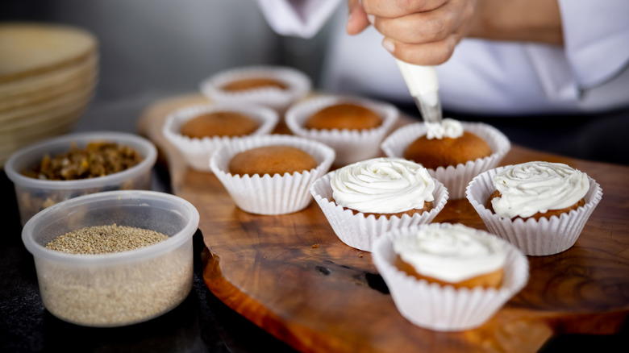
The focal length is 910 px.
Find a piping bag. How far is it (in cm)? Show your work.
Location: (422, 89)
Edges: (399, 60), (439, 123)
Size in the image = √((439 - 399)² + (123 - 60)²) = 75 px
Real size ≈ 5.1 cm
Depth = focal length × real size / size in the image = 910 × 5.1 / 75 = 61.9 cm
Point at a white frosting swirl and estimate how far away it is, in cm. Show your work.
Location: (451, 251)
Edges: (393, 247), (506, 256)
Size in the image = √((506 - 393)² + (256 - 247)²) = 113 px
Real size ≈ 5.7 cm
Depth = focal length × real size / size in the image = 910 × 5.7 / 113 = 45.9 cm
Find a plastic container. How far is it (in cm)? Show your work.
Location: (115, 271)
Edges: (36, 271), (191, 245)
Size in the image = √((191 - 36)² + (271 - 245)²) = 157 px
Real size ≈ 8.5 cm
Depth = focal length × real size / size in the image = 910 × 8.5 / 157 = 49.3 cm
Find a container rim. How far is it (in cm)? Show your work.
Location: (122, 255)
Edges: (22, 238), (197, 221)
Size in the image = √((197 - 22)² + (238 - 221)²) = 176 px
Real size ≈ 9.6 cm
Depth = focal length × real size / size in the image = 910 × 9.6 / 176 = 49.6 cm
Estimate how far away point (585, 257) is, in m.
0.53
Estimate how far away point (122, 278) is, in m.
0.48
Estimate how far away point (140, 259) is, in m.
0.48
